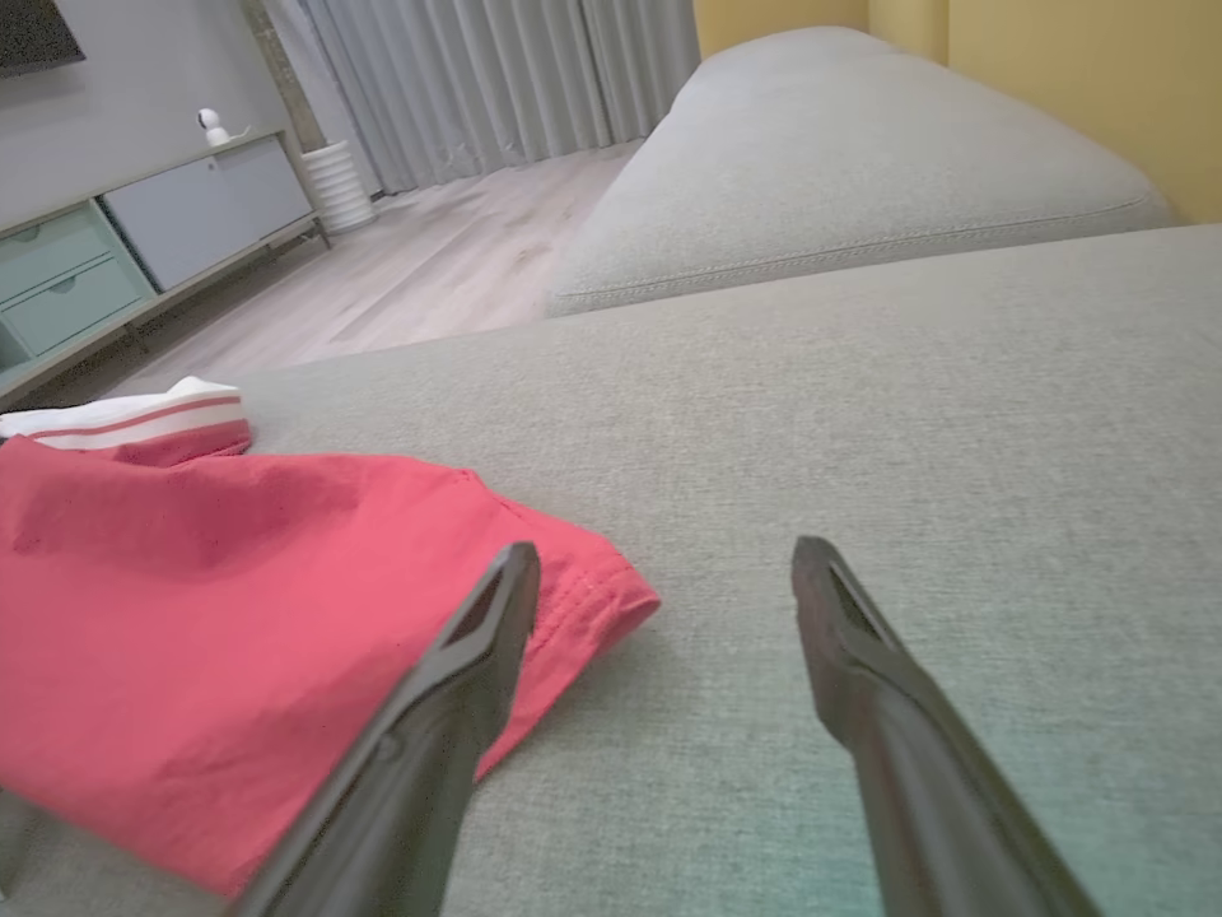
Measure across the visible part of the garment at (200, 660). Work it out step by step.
True size: about 12.9 cm
Endpoints: (110, 840), (304, 455)
Apparent size = sqrt((304 - 110)^2 + (840 - 455)^2) = 431 px
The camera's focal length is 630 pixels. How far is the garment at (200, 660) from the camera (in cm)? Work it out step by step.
Distance from the camera = focal length * true size / apparent size = 630 * 12.9 / 431 = 18.9 cm
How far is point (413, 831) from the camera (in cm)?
6.4
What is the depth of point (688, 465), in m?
0.22
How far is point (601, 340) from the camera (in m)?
0.34
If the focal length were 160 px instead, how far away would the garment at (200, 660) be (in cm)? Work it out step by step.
Distance from the camera = focal length * true size / apparent size = 160 * 12.9 / 431 = 4.8 cm
